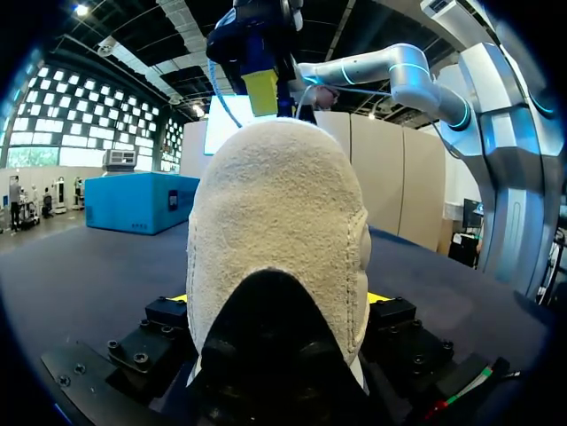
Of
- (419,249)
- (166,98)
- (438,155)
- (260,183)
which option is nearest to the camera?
(260,183)

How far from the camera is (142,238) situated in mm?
317

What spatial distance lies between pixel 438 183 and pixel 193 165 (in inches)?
138.48

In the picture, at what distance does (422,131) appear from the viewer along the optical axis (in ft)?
6.336

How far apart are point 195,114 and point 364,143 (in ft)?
21.410

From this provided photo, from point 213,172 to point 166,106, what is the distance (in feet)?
26.484

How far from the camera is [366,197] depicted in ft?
6.954

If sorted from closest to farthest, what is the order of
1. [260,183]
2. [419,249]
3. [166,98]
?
1. [260,183]
2. [419,249]
3. [166,98]

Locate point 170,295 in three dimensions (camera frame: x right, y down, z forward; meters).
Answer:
(-0.113, 0.080, 0.154)

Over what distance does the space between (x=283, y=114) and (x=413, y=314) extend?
0.253m

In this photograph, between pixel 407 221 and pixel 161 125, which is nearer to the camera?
pixel 407 221

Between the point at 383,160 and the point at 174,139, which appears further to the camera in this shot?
the point at 174,139

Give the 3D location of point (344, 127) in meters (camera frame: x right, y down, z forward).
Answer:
(0.758, -1.091, 2.008)

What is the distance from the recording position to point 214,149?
160.4cm

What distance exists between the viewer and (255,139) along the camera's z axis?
59mm

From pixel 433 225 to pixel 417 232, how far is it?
0.348m

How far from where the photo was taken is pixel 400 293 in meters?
0.176

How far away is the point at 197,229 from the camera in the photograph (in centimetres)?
6.1

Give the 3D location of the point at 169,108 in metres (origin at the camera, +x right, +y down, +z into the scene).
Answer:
(-4.402, -4.250, 5.480)

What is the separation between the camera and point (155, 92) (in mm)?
4175

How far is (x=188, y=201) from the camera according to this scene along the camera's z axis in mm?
547

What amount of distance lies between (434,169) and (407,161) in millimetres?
536

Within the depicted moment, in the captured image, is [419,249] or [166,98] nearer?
[419,249]
